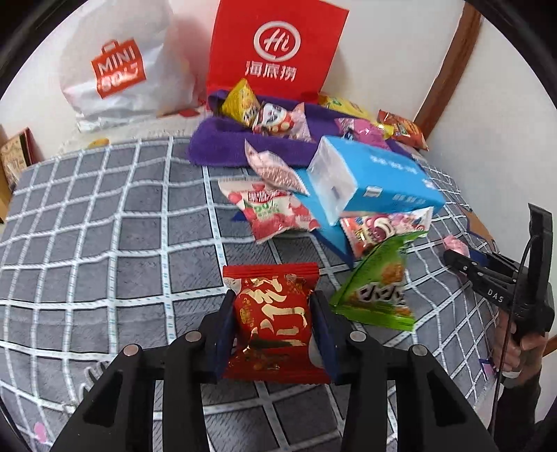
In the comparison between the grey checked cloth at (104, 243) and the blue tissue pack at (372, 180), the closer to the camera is the grey checked cloth.
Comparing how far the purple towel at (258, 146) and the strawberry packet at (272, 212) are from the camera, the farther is the purple towel.
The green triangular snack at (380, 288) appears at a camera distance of 127 millimeters.
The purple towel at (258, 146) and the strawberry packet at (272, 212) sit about 93 millimeters from each other.
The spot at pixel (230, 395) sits 96 millimeters from the camera.
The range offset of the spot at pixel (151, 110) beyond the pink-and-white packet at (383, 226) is 91 millimeters.
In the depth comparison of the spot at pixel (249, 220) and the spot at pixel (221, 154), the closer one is the spot at pixel (249, 220).
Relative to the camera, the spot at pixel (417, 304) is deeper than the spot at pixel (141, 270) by 26 millimeters.
